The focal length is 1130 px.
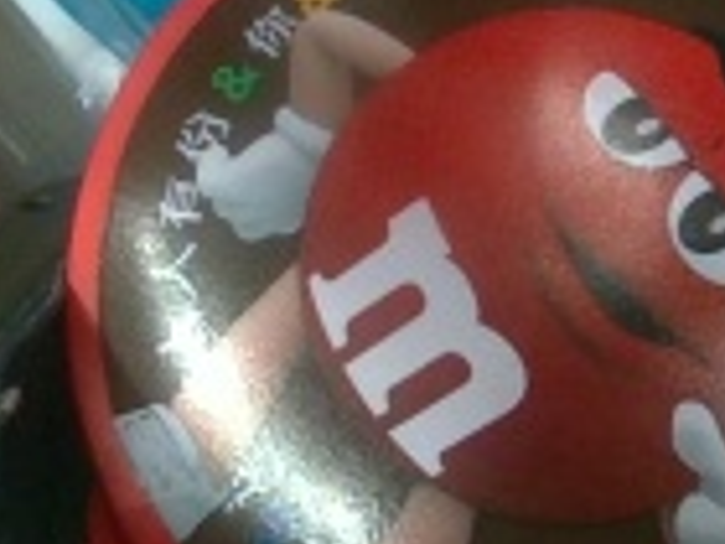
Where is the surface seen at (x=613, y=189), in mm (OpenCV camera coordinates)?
(18, -6, 80)

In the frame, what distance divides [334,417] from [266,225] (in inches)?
0.58

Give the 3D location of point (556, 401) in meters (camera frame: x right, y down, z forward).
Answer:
(0.014, 0.009, 0.079)

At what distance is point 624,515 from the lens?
78 millimetres

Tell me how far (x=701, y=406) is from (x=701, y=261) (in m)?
0.01

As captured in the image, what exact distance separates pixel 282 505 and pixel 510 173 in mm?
28

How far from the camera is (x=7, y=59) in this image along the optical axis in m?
0.22

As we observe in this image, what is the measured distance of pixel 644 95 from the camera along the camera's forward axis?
8.0cm

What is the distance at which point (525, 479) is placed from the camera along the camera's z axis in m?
0.08

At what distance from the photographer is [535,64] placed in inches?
3.19

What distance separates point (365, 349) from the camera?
8.1 centimetres

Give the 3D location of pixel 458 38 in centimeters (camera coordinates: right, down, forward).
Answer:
(0.7, -1.7, 8.2)

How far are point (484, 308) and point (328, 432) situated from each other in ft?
0.05

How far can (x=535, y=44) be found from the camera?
8.1 cm

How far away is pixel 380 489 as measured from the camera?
0.08m

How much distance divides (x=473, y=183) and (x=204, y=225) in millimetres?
20

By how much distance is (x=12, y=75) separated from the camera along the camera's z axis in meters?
0.22
